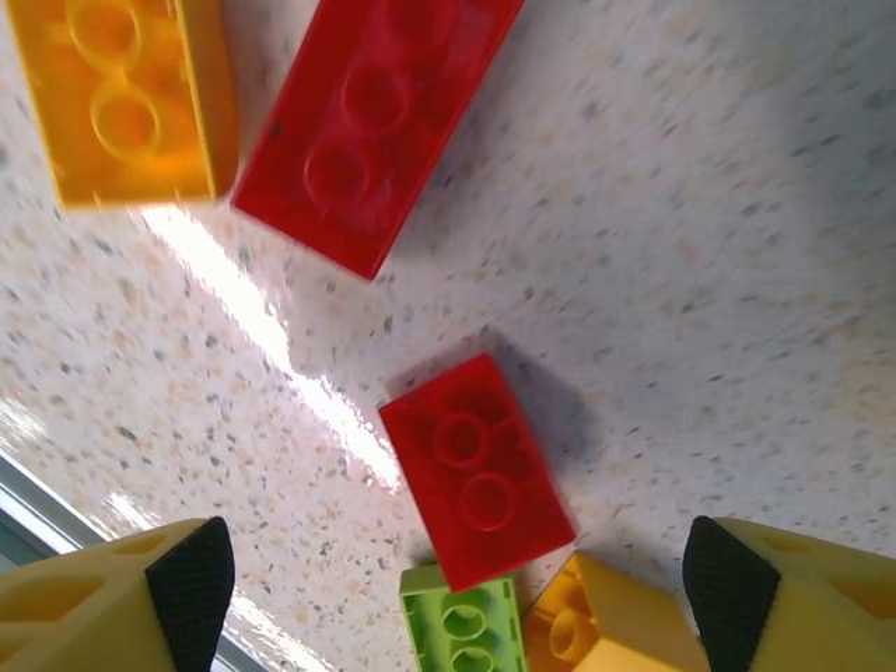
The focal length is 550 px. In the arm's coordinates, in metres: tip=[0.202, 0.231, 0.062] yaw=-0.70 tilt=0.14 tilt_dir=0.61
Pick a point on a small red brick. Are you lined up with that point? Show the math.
Small red brick: at (476, 469)
Going straight down, the gripper lands at: (450, 427)
Error right in the picture ≈ 0.005 m
Error up in the picture ≈ -0.009 m
Picture right, in the arm's axes = (cos(yaw), sin(yaw)) = (cos(-0.70), sin(-0.70)) = (0.765, -0.644)
Picture up, in the arm's axes = (-sin(yaw), cos(yaw)) = (0.644, 0.765)
Move = error right × picture right + error up × picture up = 0.005 × (0.765, -0.644) + (-0.009) × (0.644, 0.765) = (-0.002, -0.010) m
New position = tip + move = (0.202, 0.231) + (-0.002, -0.010) = (0.200, 0.221) m
Distance to move = √((-0.002)² + (-0.010)²) = 0.010 m
Lined up (within 0.02 m)? 0.010 < 0.02, so yes
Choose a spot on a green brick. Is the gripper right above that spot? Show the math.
Green brick: at (464, 630)
Going straight down, the gripper lands at: (450, 427)
Error right in the picture ≈ 0.002 m
Error up in the picture ≈ -0.068 m
Picture right, in the arm's axes = (cos(yaw), sin(yaw)) = (cos(-0.70), sin(-0.70)) = (0.765, -0.644)
Picture up, in the arm's axes = (-sin(yaw), cos(yaw)) = (0.644, 0.765)
Move = error right × picture right + error up × picture up = 0.002 × (0.765, -0.644) + (-0.068) × (0.644, 0.765) = (-0.042, -0.053) m
New position = tip + move = (0.202, 0.231) + (-0.042, -0.053) = (0.160, 0.178) m
Distance to move = √((-0.042)² + (-0.053)²) = 0.068 m
Lined up (within 0.02 m)? 0.068 ≥ 0.02, so no
